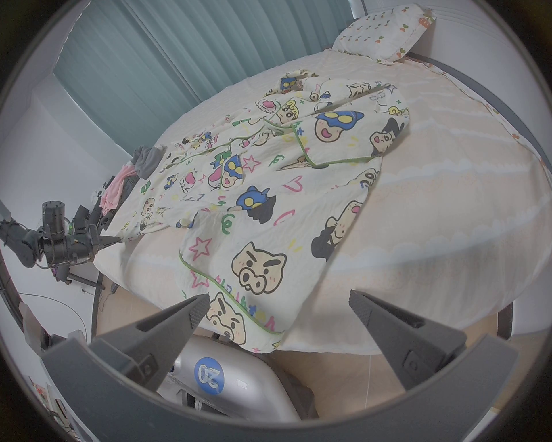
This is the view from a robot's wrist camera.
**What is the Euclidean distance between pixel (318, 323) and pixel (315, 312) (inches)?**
0.3 inches

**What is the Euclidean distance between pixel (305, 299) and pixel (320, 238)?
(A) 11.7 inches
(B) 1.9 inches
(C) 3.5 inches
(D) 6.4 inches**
B

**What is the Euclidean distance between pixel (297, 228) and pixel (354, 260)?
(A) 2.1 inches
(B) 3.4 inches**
A

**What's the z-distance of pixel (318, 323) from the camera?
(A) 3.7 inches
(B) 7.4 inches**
A

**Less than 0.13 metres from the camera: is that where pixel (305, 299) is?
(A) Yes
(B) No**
A

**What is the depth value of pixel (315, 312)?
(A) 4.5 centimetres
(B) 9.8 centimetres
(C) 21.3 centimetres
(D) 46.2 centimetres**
B

